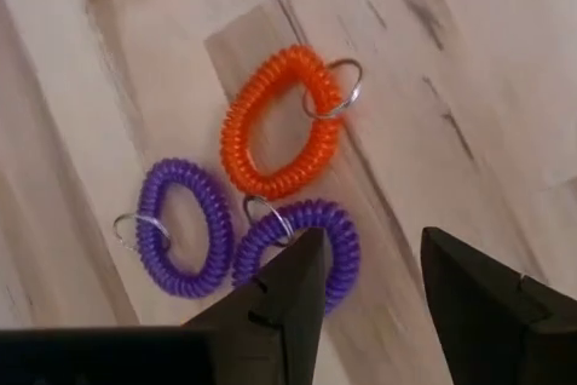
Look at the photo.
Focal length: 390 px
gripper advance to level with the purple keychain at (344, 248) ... 2.9cm
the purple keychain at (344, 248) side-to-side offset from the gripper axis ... 1.0cm left
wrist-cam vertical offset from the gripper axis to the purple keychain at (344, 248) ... 1.9cm down
